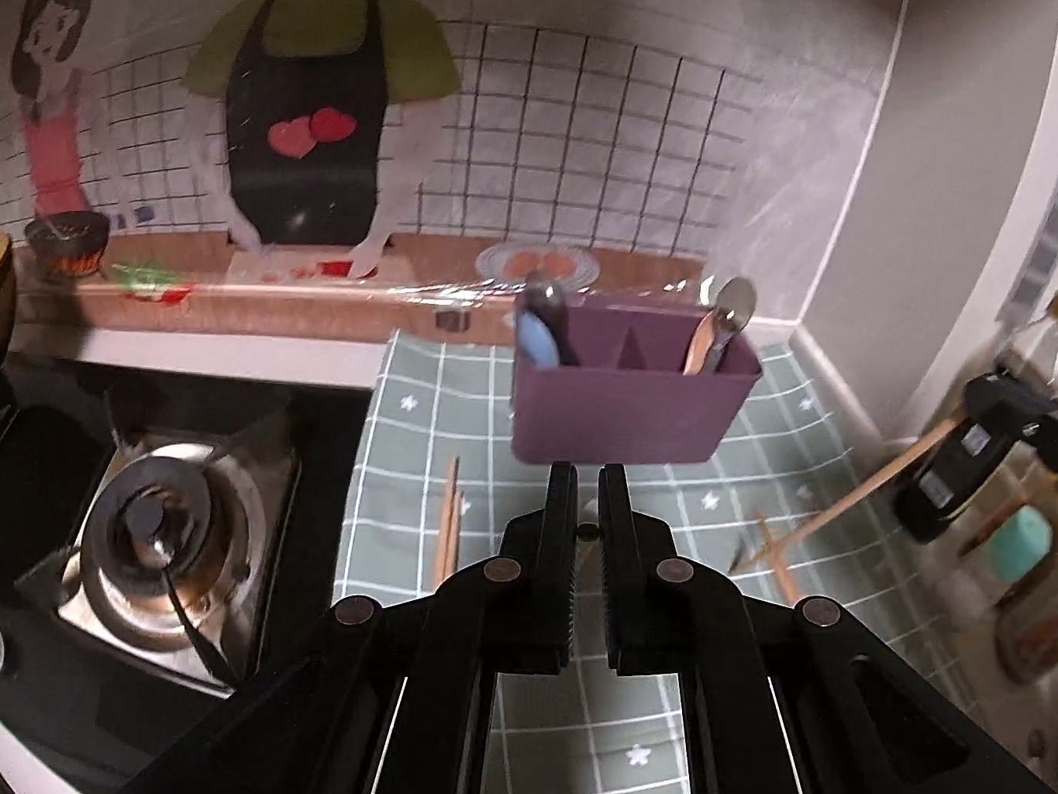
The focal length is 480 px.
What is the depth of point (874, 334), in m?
0.410
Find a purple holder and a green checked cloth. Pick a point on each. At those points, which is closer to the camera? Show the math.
Purple holder: at (627, 405), depth ≈ 34.6 cm
Green checked cloth: at (588, 744), depth ≈ 20.5 cm
Depths: 20.5 < 34.6
Closer to the camera: green checked cloth
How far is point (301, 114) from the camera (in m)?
0.320
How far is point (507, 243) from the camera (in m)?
0.431
